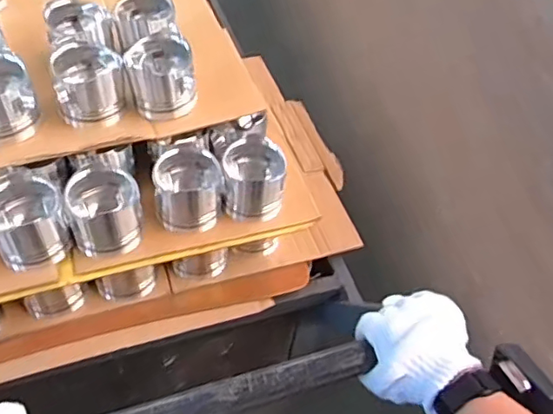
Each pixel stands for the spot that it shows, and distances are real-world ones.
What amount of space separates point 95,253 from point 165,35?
0.303 meters

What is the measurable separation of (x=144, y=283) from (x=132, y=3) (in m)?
0.422

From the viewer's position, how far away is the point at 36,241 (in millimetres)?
701

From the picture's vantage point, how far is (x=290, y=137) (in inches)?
41.44

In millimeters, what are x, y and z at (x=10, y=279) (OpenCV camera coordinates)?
(-335, 91, 721)

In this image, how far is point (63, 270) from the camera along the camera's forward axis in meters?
0.723

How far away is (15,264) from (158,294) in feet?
0.645

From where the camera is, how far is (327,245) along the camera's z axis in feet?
2.950

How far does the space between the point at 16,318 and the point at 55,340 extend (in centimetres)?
6.0

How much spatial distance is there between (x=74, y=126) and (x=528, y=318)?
1444mm

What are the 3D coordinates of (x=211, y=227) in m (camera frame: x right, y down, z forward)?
(-0.091, 0.028, 0.797)

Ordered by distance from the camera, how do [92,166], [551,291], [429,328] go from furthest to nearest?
[551,291]
[92,166]
[429,328]

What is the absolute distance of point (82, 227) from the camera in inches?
27.88

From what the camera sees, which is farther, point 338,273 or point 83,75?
point 338,273

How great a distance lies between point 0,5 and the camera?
907 millimetres

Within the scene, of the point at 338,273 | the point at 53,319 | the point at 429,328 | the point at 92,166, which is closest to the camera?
the point at 429,328

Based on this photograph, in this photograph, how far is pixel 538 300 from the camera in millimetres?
1684

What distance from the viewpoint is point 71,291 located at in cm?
79.8

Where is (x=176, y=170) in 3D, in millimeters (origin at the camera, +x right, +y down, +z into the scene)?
(-137, -51, 777)

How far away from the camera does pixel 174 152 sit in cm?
73.7

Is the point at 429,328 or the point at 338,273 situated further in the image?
the point at 338,273

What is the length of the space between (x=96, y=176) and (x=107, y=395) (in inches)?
18.09

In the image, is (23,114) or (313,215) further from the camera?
(313,215)
